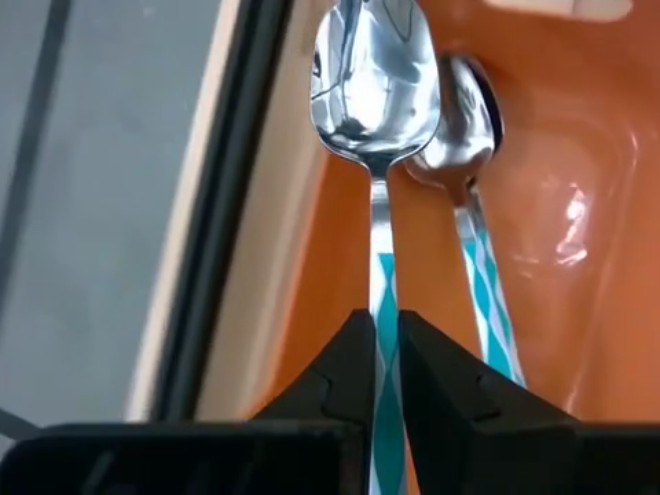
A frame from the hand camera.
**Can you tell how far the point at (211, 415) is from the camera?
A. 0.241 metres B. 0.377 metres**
A.

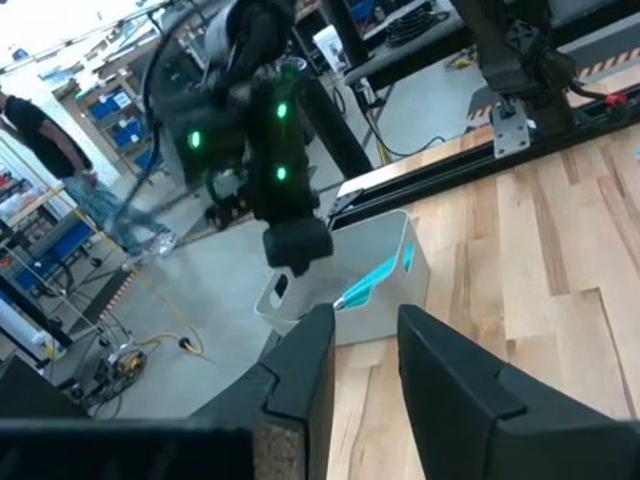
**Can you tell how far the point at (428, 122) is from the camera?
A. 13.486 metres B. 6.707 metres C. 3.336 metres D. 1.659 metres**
C.

